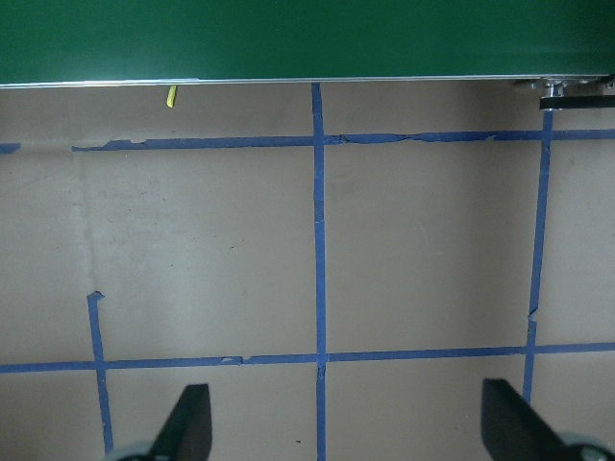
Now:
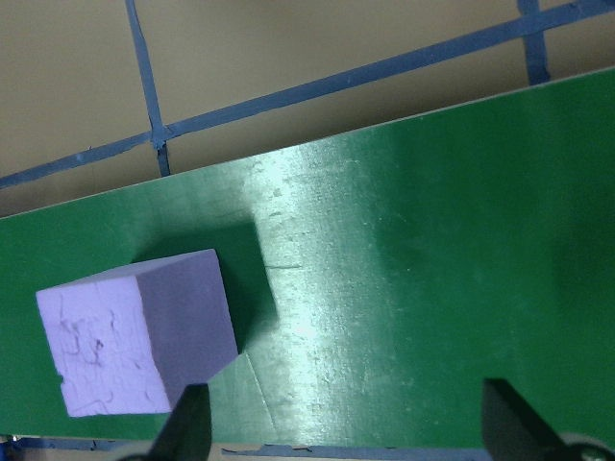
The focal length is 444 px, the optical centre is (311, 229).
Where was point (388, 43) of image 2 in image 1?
out of view
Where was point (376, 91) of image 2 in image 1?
out of view
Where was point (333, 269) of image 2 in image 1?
out of view
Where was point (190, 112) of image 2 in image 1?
out of view
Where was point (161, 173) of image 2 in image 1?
out of view
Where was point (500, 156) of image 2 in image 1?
out of view
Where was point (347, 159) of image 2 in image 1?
out of view
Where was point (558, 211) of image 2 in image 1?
out of view
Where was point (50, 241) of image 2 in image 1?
out of view
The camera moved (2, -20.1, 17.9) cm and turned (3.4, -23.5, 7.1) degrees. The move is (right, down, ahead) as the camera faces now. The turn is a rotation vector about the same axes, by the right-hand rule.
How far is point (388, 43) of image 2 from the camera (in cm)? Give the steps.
Same point in image 1: out of view, so can't triangulate
Estimated depth ≈ 25.5 cm
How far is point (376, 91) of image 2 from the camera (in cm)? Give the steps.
Same point in image 1: out of view, so can't triangulate
Estimated depth ≈ 26.1 cm
